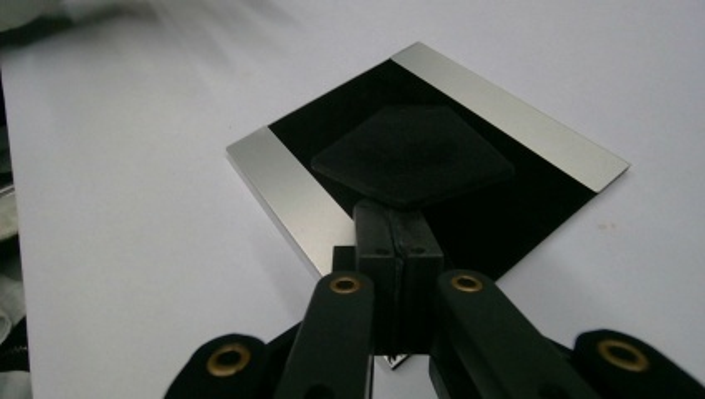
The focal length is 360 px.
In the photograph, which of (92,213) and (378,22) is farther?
(378,22)

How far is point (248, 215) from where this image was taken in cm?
19.8

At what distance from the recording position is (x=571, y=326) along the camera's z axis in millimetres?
149

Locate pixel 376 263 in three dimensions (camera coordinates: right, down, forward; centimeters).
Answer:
(0.5, 1.3, 7.6)

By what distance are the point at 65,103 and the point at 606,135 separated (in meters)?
0.37

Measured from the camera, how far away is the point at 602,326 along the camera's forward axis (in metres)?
0.15

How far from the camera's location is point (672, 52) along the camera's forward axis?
0.775ft

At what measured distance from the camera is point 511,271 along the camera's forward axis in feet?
0.54

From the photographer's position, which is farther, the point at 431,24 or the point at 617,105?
the point at 431,24

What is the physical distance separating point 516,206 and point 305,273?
0.358 ft

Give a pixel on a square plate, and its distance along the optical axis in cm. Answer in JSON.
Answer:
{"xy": [275, 167], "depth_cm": 21.3}

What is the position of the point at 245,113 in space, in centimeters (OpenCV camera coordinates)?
(-7.3, -5.8, 24.5)

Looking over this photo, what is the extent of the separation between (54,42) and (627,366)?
43.4 centimetres

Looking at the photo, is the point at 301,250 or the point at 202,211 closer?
the point at 301,250

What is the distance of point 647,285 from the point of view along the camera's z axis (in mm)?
155

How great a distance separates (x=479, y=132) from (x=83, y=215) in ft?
0.77

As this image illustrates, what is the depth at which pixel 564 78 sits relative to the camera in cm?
23.2

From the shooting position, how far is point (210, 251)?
187 mm
